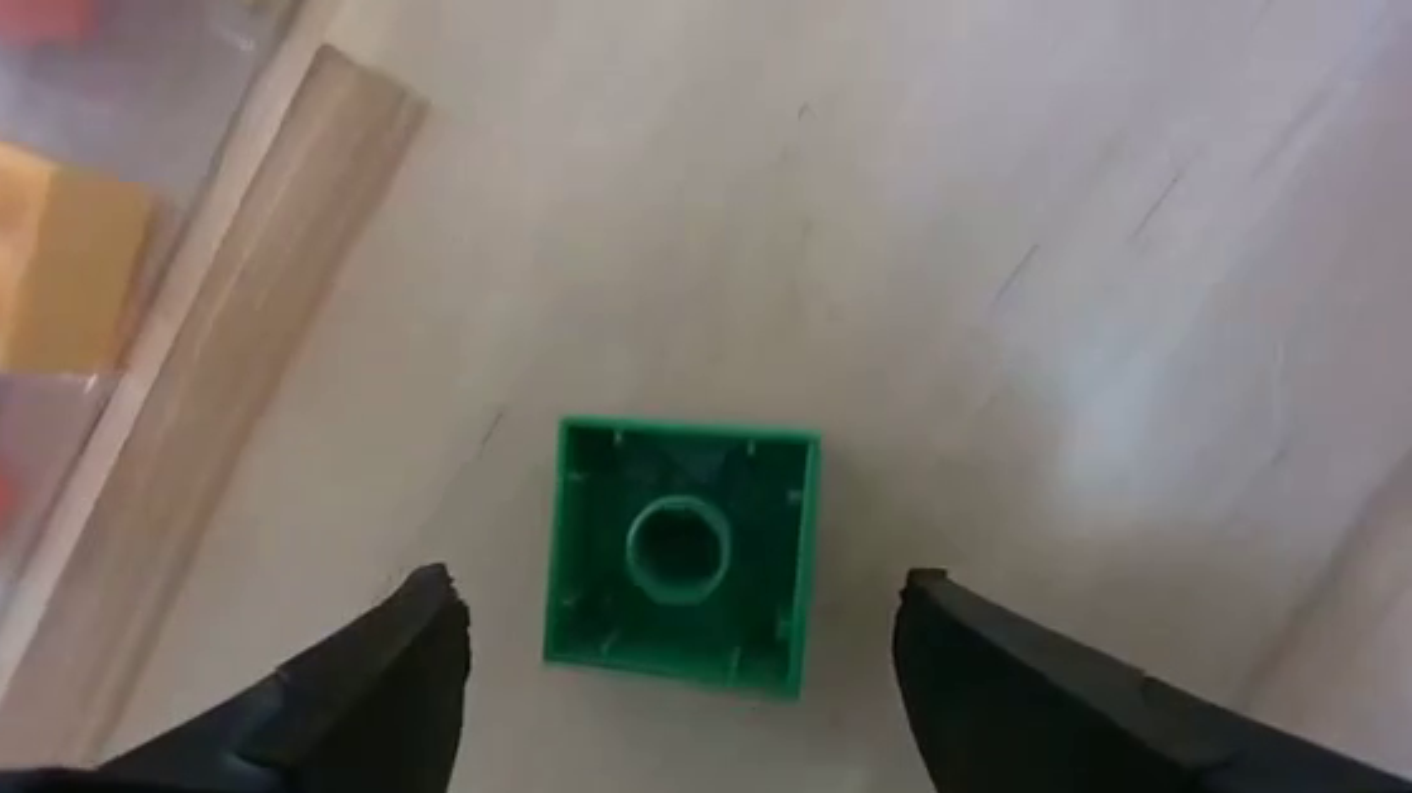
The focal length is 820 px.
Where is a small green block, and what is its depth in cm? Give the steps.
Pixel: (683, 554)
Edges: (673, 675), (691, 426)
Size in the image = √((691 - 673)² + (675 - 426)²) = 250 px
Physical size ≈ 3.5 cm
Distance = focal length × physical size / size in the image = 820 × 3.5 / 250 = 11.5 cm
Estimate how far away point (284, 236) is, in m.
0.134
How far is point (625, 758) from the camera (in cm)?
12.8
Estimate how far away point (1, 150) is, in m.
0.119
